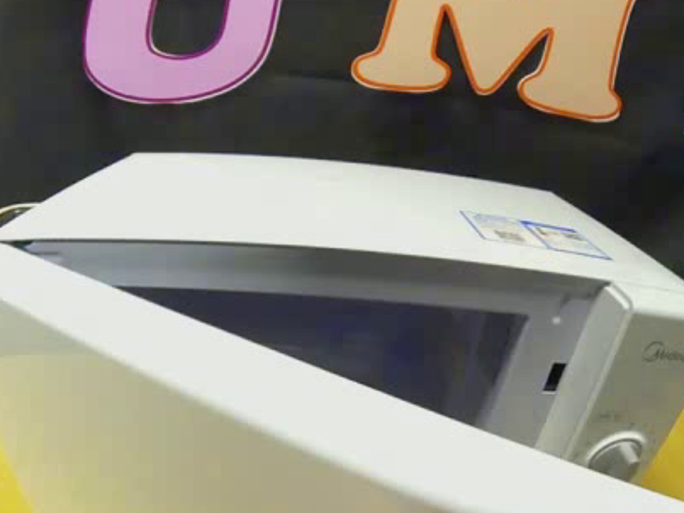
Operator: Report the point-to-point distance between the surface at [297, 381] and the white microwave at pixel [391, 216]. (Unit: inches) Round it.
Robot: Approx. 7 inches.
Operator: Camera distance of the surface at [257, 473] in inches? Round it.
Robot: Approx. 5 inches.
Operator: Find the distance between the surface at [639, 298] and the surface at [348, 411]. (Unit: inches) Round it.
Robot: Approx. 7 inches.
Operator: What's the depth to the white microwave at pixel [391, 216] in inches? Round it.
Robot: Approx. 12 inches.
